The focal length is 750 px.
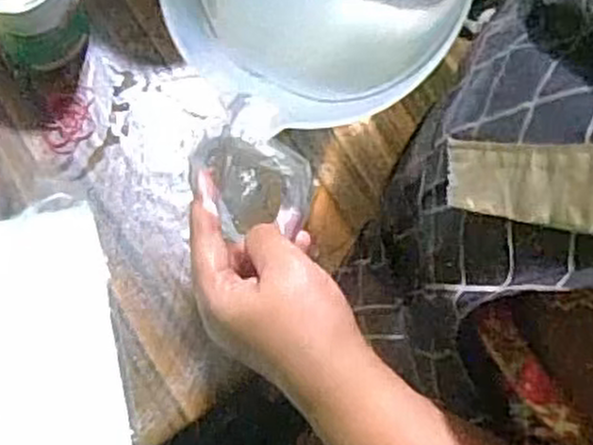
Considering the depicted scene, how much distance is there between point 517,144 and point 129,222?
37.1 cm

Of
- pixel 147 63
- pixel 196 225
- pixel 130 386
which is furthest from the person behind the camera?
pixel 147 63

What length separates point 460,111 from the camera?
35.5 cm

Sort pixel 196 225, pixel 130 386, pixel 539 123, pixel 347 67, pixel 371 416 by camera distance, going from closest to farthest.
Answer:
1. pixel 539 123
2. pixel 371 416
3. pixel 196 225
4. pixel 347 67
5. pixel 130 386

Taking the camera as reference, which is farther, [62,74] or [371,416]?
[62,74]

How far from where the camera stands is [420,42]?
507mm

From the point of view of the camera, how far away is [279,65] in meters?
0.439

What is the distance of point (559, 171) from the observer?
0.823ft

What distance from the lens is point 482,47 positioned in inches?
14.72

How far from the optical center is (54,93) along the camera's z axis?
0.604 metres

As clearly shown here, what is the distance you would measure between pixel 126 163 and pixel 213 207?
224 mm

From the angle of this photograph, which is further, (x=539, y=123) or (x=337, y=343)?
(x=337, y=343)

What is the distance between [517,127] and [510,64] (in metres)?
0.048

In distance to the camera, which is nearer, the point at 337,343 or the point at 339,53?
the point at 337,343

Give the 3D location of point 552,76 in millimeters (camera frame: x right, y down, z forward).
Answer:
(92, -53, 284)

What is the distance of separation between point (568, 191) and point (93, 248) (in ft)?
1.341

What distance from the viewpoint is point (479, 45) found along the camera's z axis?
0.378m

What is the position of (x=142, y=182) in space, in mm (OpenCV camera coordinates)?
(-125, -32, 597)

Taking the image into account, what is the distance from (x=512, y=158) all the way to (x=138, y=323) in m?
0.358

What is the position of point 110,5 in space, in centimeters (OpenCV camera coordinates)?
(-15.7, -18.4, 61.6)

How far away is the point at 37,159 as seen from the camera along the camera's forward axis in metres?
0.585

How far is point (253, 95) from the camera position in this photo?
1.350ft

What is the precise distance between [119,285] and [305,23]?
24.1cm
